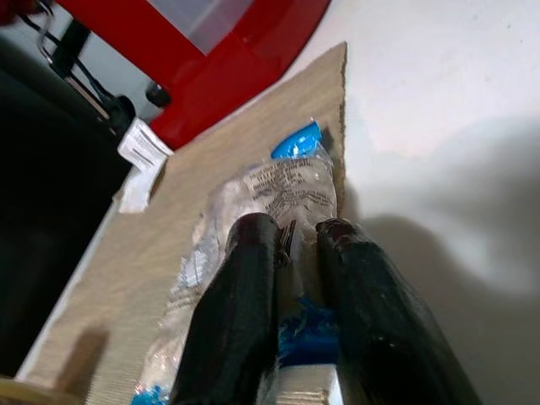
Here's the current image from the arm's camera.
[request] How much larger is the depth of point (x=157, y=269) than that of point (x=180, y=316)?
[reply] That's about 88 mm.
[request] Which is the more distant of point (x=242, y=19) and point (x=365, y=267)?
[reply] Point (x=242, y=19) is more distant.
[request] Measure how much further back point (x=197, y=190) is relative to point (x=196, y=338).
[reply] That's about 193 mm.
[request] Point (x=278, y=124) is how far from the camera?
[reply] The depth is 223 mm.
